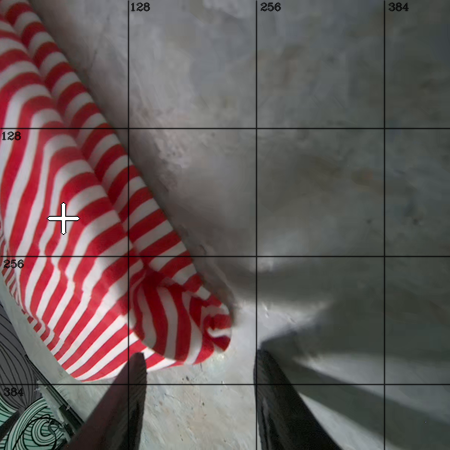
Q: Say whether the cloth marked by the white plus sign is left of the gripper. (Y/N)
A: Y
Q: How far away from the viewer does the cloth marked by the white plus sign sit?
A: It's roughly 3.6 in from the lens.
